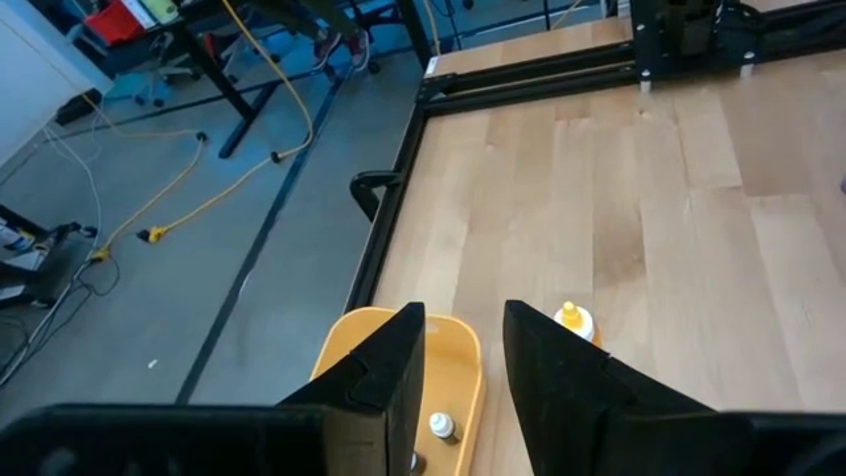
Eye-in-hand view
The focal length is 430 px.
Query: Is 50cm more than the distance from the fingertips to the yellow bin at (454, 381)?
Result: Yes
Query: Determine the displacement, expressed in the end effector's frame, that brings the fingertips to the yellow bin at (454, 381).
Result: Right 1.4cm, then down 20.5cm, then forward 23.7cm
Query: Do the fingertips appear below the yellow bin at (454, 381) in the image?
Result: No
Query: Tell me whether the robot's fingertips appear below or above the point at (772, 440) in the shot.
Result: Above
